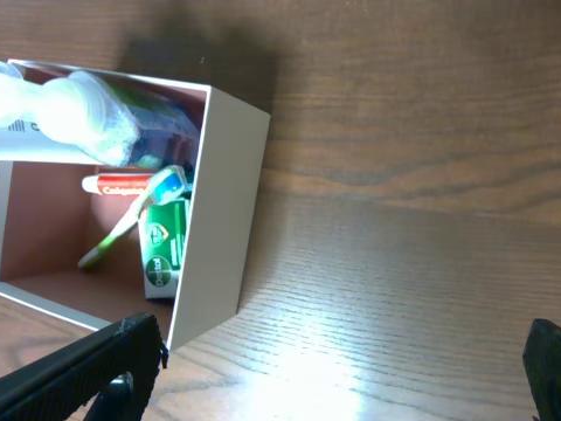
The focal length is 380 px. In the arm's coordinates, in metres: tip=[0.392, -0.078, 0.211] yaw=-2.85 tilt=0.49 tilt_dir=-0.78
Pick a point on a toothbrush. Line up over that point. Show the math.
Toothbrush: at (166, 186)
Where the gripper would land: (407, 251)
Error right in the image: about -0.191 m
Error up in the image: about 0.052 m
Image right, in the arm's axes = (cos(yaw), sin(yaw)) = (cos(-2.85), sin(-2.85)) = (-0.958, -0.287)
Image up, in the arm's axes = (-sin(yaw), cos(yaw)) = (0.287, -0.958)
Move = error right * image right + error up * image up = -0.191 * (-0.958, -0.287) + 0.052 * (0.287, -0.958) = (0.198, 0.005) m
Target = tip + move = (0.392, -0.078) + (0.198, 0.005) = (0.590, -0.073) m
Distance to move = sqrt(0.198^2 + 0.005^2) = 0.198 m
Lined up already (within 0.02 m)? 0.198 >= 0.02, so no
